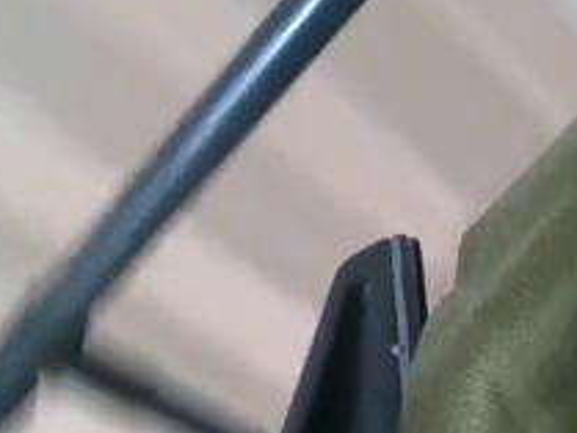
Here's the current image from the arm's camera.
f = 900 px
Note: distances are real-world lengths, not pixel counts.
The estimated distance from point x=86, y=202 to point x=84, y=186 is 1.4 cm.
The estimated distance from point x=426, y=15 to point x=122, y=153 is 25.6 cm.
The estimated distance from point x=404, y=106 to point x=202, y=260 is 21.5 cm.
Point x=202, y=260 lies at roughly 77.9 cm from the camera.
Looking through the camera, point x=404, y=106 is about 71.8 cm away.
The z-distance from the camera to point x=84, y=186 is 74.2 cm.
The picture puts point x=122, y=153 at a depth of 72.8 cm.
